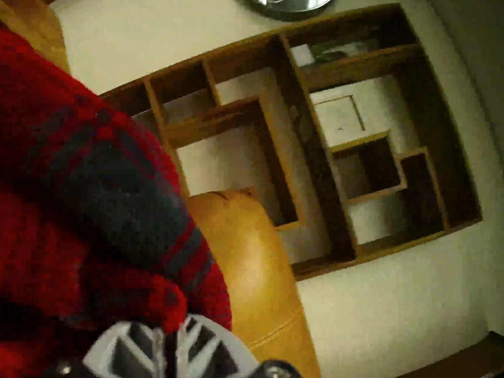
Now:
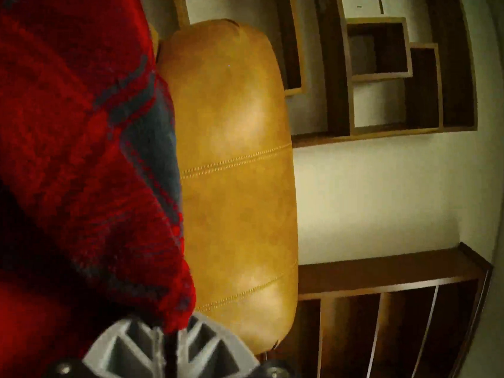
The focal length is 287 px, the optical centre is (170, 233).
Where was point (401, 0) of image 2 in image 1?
[381, 111]
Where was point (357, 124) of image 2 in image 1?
[360, 242]
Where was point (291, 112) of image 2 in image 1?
[291, 245]
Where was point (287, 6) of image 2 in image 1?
[271, 146]
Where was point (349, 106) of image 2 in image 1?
[348, 226]
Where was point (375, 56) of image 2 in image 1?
[365, 171]
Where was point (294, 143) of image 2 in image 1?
[300, 276]
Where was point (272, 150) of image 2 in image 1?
[283, 321]
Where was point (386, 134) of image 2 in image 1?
[393, 250]
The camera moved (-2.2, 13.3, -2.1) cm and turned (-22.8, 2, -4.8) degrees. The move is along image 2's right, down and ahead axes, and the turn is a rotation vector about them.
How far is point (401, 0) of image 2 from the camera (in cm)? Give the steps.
Match in image 1: (381, 111)
Lens distortion: too large to triangulate
Estimated depth ≈ 107.7 cm
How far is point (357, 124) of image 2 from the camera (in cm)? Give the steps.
Match in image 1: (360, 242)
Lens distortion: too large to triangulate
Estimated depth ≈ 136.3 cm
